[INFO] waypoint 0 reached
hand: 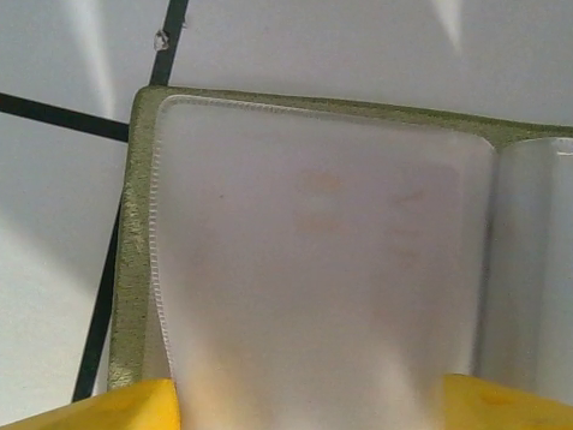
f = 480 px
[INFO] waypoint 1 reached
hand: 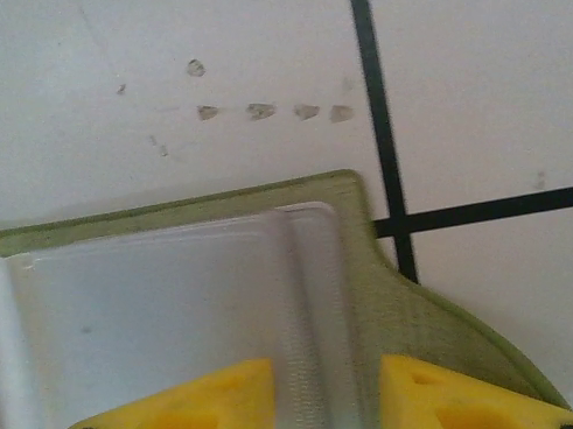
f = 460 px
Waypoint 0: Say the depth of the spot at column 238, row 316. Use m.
0.099 metres.
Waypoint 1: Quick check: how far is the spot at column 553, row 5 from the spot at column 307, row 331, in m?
0.082 metres.
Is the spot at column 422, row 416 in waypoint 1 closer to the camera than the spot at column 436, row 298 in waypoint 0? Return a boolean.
True
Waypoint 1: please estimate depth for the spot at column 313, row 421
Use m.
0.099 metres.
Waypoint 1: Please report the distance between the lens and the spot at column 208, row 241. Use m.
0.105 metres.
